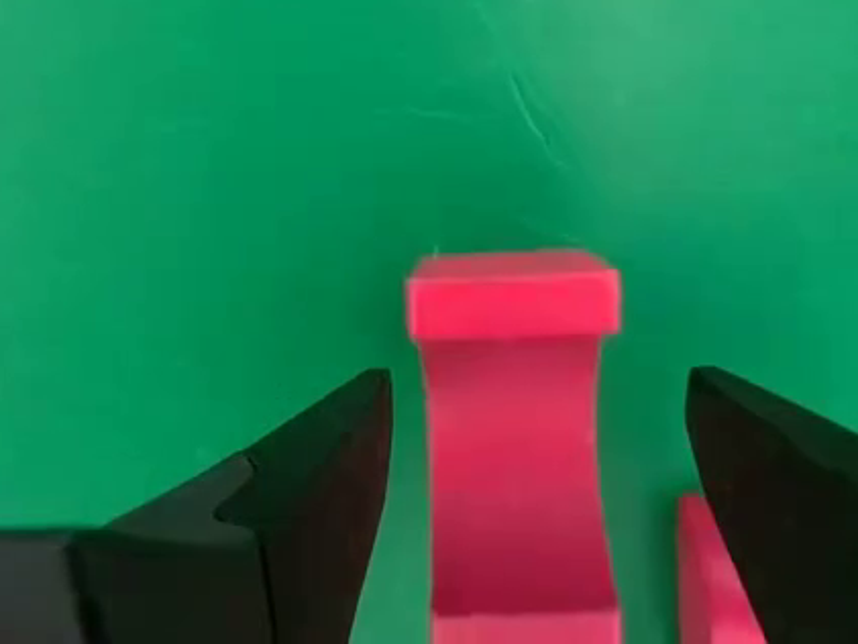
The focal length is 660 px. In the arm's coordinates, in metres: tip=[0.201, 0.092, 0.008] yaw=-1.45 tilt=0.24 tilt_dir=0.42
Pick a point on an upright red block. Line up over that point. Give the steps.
Upright red block: at (512, 351)
Spot straight below the gripper: (537, 392)
Gap right in the picture ≈ -0.004 m
Gap up in the picture ≈ 0.013 m
Picture right, in the arm's axes = (cos(yaw), sin(yaw)) = (cos(-1.45), sin(-1.45)) = (0.121, -0.993)
Picture up, in the arm's axes = (-sin(yaw), cos(yaw)) = (0.993, 0.121)
Move = gap right × picture right + gap up × picture up = -0.004 × (0.121, -0.993) + 0.013 × (0.993, 0.121) = (0.012, 0.006) m
Target = tip + move = (0.201, 0.092) + (0.012, 0.006) = (0.213, 0.098) m
Length of the move = √(0.012² + 0.006²) = 0.013 m
Lined up to begin with (within 0.02 m)? 0.013 < 0.02, so yes
